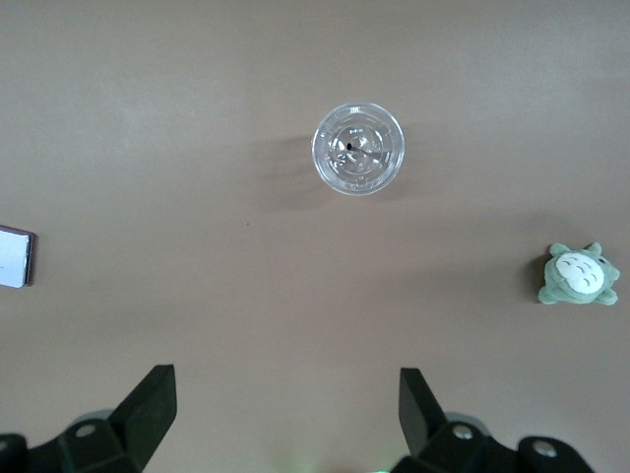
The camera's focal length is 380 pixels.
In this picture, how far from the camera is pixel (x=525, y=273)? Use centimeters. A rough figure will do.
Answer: 58 centimeters or so.
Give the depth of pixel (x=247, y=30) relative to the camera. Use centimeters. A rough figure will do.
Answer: 51 centimeters or so.
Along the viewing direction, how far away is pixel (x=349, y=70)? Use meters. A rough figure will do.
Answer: About 0.52 meters from the camera.
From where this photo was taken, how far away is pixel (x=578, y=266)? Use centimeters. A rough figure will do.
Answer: 53 centimeters or so.
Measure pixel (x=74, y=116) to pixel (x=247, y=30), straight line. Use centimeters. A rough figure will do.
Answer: Estimated: 27 centimeters.
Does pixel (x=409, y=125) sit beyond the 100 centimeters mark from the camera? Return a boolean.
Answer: false
